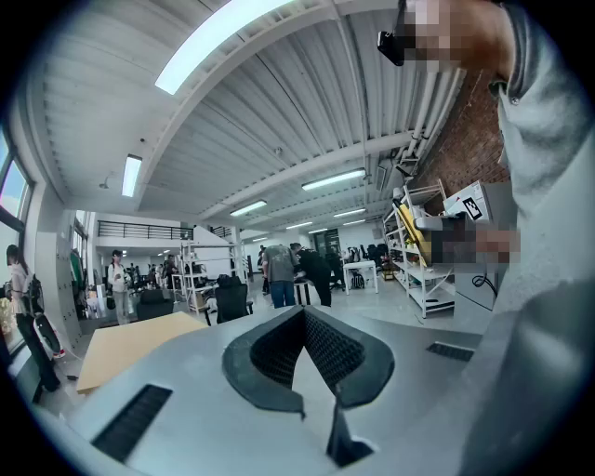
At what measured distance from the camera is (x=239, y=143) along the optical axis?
1.78m

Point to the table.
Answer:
(125, 342)

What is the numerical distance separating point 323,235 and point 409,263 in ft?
11.38

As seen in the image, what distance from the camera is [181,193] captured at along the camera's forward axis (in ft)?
8.63

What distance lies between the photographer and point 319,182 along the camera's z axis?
260.1 cm

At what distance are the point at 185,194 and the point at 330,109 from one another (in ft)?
11.29

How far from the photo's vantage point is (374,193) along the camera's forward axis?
14.786ft

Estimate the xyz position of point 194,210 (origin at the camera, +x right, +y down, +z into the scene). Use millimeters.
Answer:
(-3233, -769, 3679)

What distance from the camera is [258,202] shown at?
3.23 m

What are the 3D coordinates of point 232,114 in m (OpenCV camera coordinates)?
(-0.814, -1.457, 1.284)

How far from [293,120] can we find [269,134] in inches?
15.93

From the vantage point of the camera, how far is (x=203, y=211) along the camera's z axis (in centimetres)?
389.8

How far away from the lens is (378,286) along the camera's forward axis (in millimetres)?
3634

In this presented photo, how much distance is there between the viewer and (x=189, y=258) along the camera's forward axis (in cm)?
320.8

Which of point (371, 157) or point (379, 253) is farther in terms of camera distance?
point (379, 253)

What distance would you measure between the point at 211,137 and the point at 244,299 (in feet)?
8.03

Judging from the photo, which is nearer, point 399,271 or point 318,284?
point 318,284

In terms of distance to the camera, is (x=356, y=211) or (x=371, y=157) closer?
(x=371, y=157)
